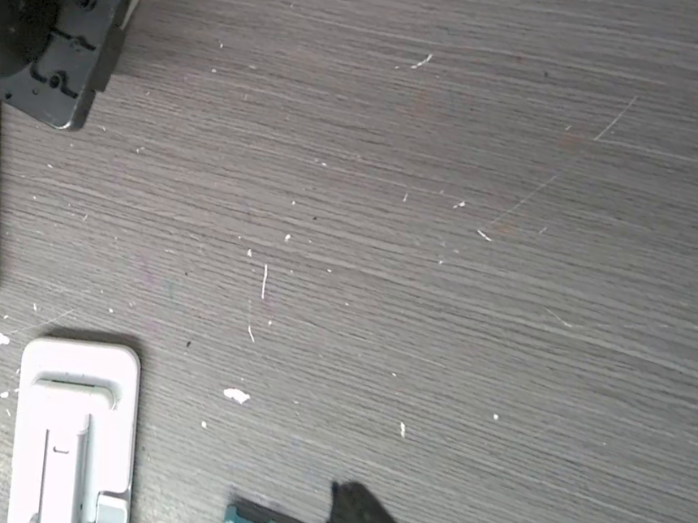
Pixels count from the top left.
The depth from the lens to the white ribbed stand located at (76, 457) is 25.5 cm.
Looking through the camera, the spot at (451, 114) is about 30.9 cm away.
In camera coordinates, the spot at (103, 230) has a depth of 28.3 cm.
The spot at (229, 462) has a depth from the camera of 28.8 cm.
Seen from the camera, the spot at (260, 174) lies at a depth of 29.5 cm.
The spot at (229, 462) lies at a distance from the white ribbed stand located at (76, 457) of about 7.8 cm.
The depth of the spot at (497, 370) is 30.7 cm.
